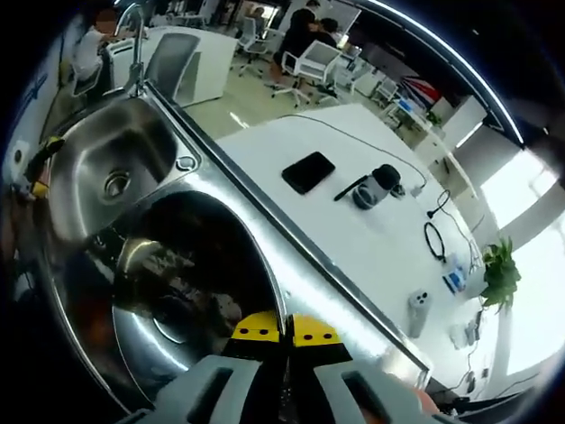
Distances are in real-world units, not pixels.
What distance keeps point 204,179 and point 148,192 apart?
0.10 m

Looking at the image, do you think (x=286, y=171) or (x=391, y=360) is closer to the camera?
(x=391, y=360)

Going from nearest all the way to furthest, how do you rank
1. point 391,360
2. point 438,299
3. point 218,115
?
point 391,360, point 438,299, point 218,115

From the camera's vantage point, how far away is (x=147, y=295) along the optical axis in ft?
0.47

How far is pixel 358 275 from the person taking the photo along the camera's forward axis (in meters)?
0.37

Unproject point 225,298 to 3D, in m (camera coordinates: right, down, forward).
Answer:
(-0.048, 0.071, 0.142)

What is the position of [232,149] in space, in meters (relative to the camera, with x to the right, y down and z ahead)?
(-0.117, -0.148, 0.424)

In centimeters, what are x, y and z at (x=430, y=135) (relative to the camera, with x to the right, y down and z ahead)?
(239.5, -128.4, 225.5)

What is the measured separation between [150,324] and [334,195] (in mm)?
450

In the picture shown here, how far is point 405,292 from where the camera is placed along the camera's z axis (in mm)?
389

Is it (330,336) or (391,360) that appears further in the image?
(391,360)

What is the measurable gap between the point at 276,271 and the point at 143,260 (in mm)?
180

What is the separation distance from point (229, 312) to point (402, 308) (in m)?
0.43

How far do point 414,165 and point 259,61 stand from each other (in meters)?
3.49

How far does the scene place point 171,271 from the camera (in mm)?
158

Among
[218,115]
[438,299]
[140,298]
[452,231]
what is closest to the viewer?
[140,298]

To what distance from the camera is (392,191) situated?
0.58 meters

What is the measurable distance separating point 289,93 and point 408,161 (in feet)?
7.33

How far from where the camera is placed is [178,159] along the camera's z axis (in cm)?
31.5

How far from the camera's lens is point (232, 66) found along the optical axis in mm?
2490

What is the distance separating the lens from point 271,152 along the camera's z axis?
18.25 inches

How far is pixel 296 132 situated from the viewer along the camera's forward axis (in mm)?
551

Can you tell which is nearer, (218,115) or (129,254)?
(129,254)
